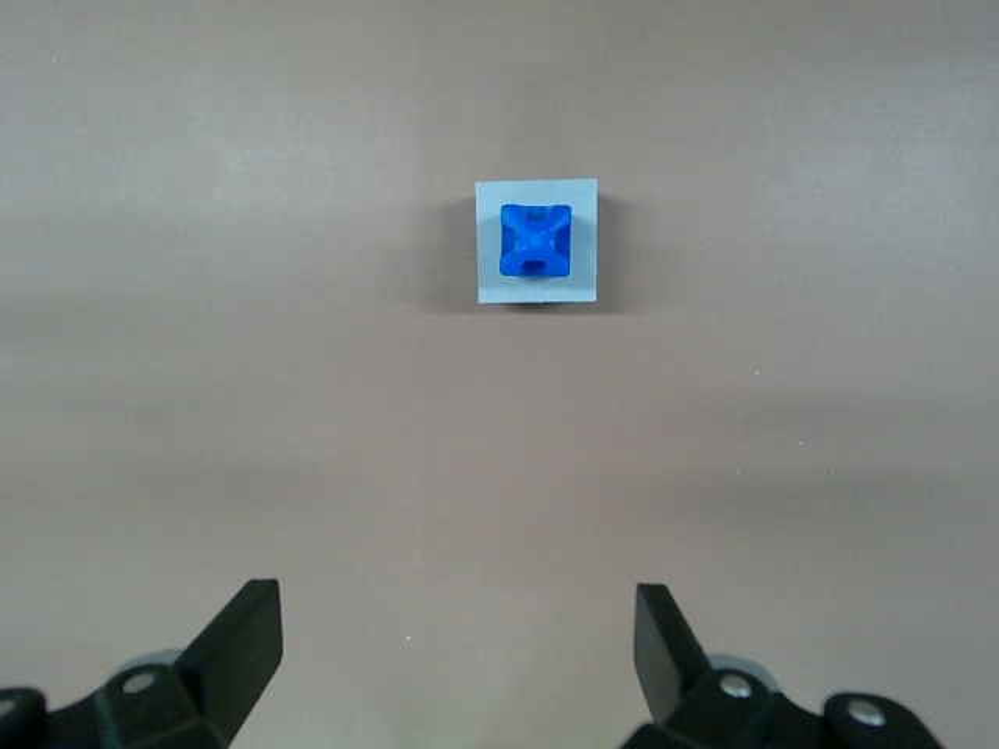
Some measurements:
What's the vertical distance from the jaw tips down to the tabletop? 404 mm.
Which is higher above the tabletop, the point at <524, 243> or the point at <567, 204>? The point at <524, 243>.
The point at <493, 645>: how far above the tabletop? 0 mm.
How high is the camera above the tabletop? 545 mm.
